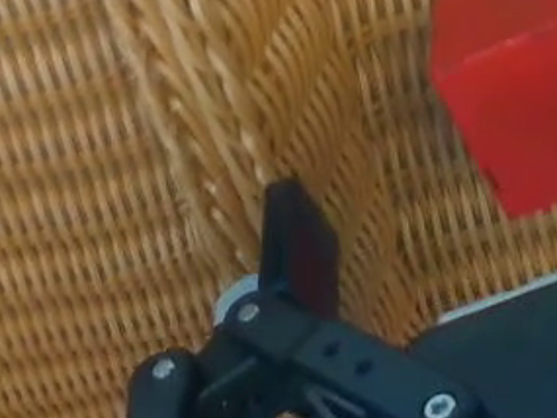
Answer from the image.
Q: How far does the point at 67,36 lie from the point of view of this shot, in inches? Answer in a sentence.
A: The distance between the lens and the point at 67,36 is 14.6 in.
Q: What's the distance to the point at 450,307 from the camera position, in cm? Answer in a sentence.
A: In this image, the depth of the point at 450,307 is roughly 40.5 cm.
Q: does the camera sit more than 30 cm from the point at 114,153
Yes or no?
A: yes
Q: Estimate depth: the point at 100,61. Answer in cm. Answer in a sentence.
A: Along the camera's viewing axis, the point at 100,61 is 37.6 cm out.
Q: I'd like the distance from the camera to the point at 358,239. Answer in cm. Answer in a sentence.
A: Relative to the camera, the point at 358,239 sits at a depth of 37.0 cm.
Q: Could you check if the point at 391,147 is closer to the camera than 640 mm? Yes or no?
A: yes
